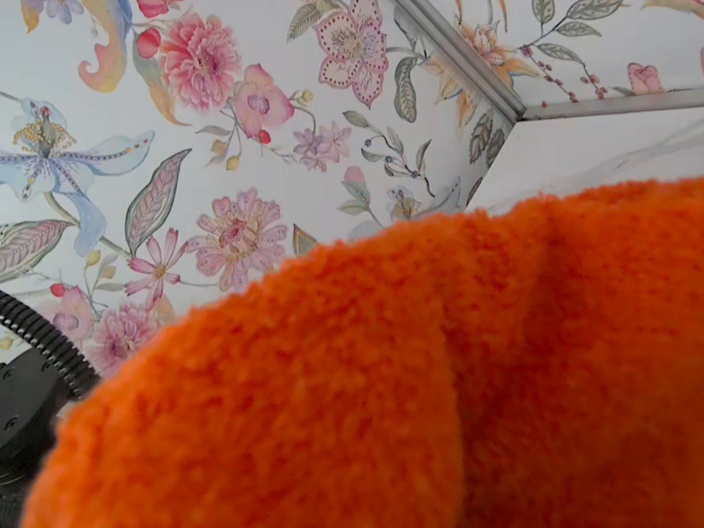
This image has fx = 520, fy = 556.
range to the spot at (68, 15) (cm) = 69.3
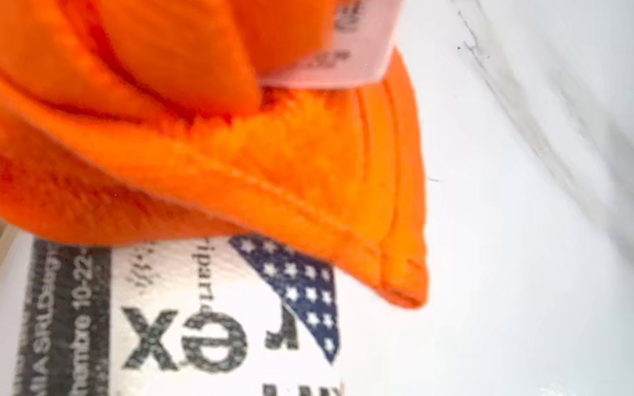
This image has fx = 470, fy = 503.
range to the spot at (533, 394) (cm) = 27.9
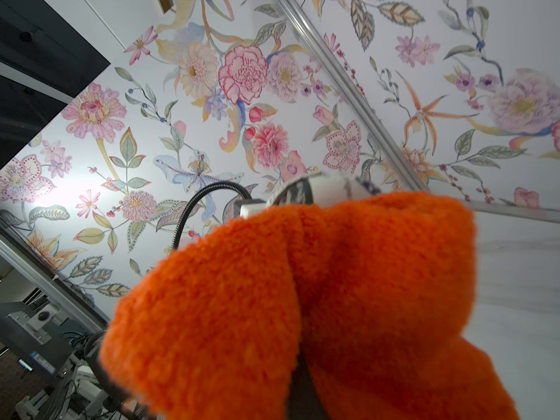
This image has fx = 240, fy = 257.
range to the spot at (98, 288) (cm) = 69.4
